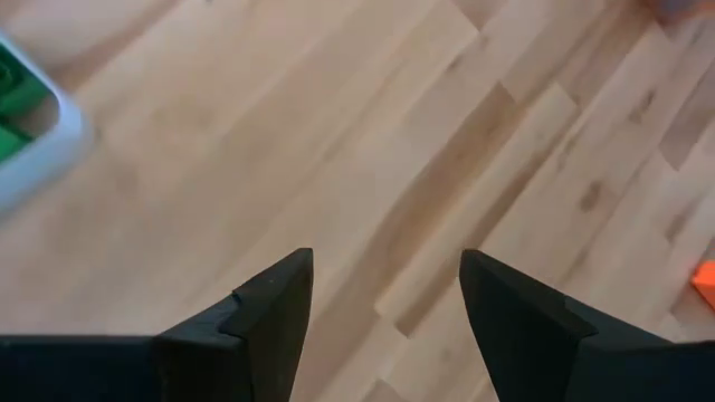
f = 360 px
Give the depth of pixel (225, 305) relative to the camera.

0.069m

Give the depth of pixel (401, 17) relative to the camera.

0.309m

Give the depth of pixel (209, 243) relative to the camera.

0.267m

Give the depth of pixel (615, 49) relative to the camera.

0.372m

